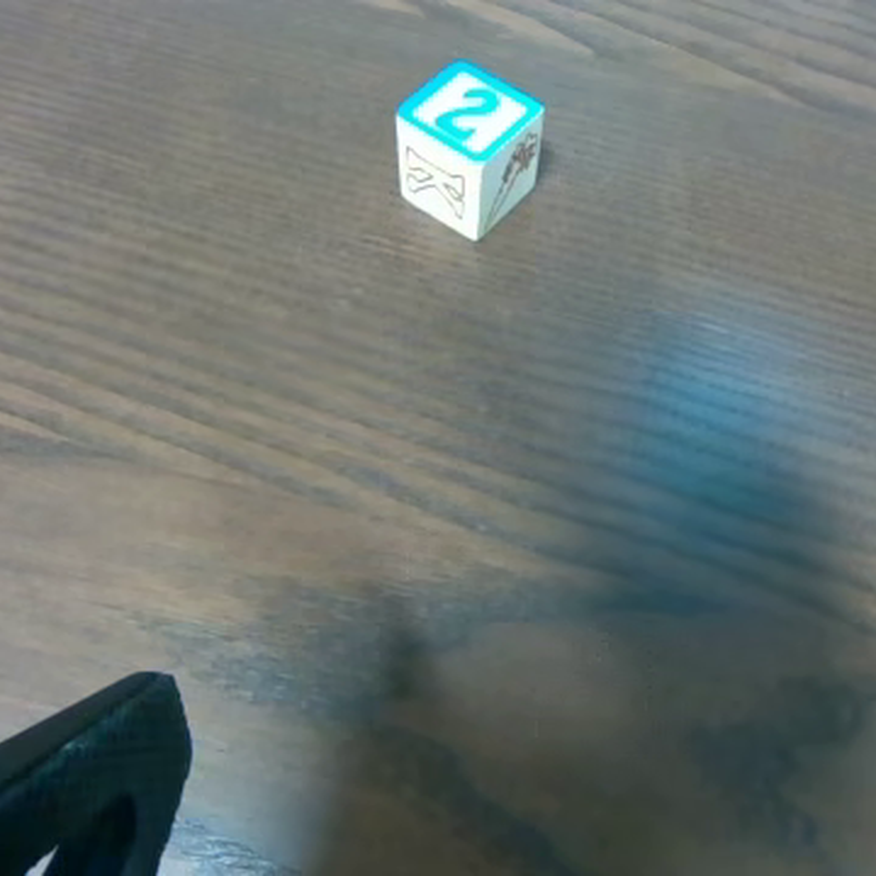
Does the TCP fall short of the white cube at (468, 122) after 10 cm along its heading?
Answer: yes
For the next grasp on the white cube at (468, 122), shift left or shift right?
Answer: left
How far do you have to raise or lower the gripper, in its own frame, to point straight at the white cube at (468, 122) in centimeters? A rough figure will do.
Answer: 6 up
